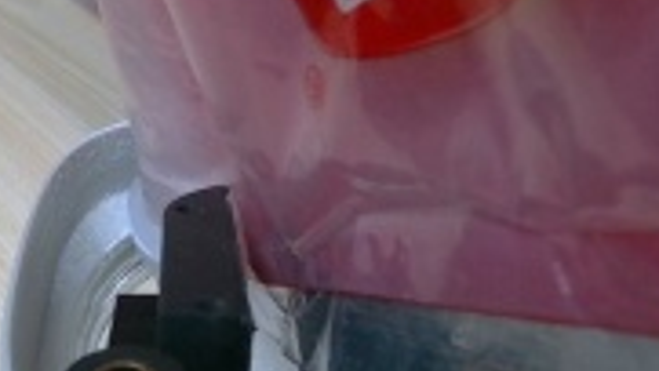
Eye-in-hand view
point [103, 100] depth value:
0.31 meters
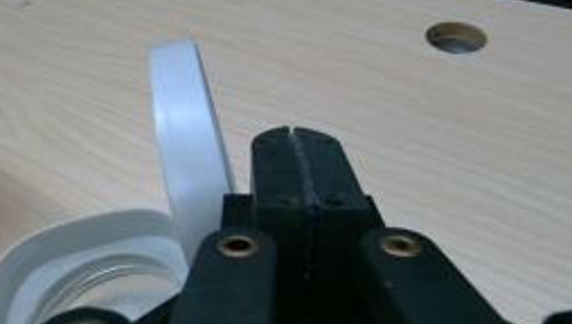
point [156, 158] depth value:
0.35 meters
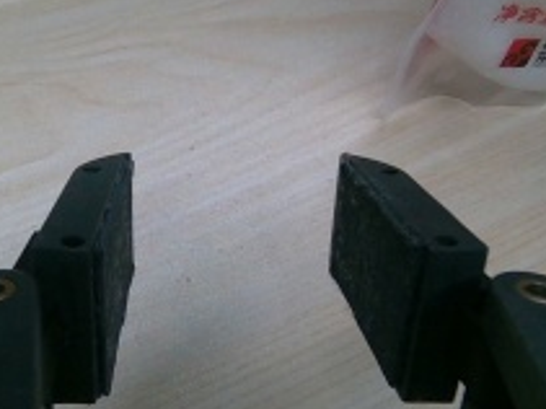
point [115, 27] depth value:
0.17 meters
